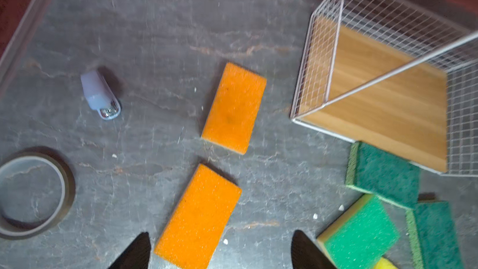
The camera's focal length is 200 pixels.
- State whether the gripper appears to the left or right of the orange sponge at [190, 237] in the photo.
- Right.
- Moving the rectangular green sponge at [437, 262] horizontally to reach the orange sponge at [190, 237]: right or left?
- Left.
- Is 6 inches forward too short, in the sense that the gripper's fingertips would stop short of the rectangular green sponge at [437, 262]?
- No.
